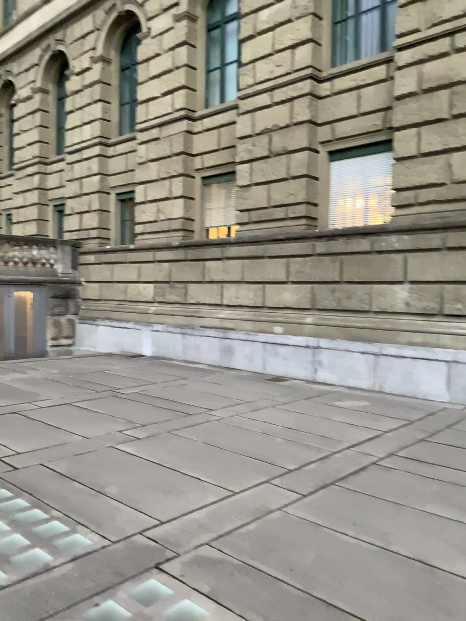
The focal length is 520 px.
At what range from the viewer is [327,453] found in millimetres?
4922

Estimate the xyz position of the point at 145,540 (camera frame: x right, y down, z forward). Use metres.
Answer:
(-0.54, 1.47, 3.20)

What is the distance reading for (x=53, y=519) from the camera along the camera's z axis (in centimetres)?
345

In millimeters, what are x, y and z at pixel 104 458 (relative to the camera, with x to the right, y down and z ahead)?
(-1149, 1394, 4641)

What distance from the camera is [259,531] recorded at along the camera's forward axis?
11.1ft

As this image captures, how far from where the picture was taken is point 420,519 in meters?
3.60

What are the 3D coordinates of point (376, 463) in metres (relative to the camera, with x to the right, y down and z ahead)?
(1.31, 1.45, 4.69)

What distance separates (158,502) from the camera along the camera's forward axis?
3.79 meters

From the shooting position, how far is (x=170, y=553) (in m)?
3.05

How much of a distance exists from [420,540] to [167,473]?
2.05 m

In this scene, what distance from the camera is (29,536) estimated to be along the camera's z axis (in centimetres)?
320

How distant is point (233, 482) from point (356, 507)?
3.29 ft

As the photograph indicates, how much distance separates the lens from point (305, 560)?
9.86ft

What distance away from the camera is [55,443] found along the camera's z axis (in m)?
4.99
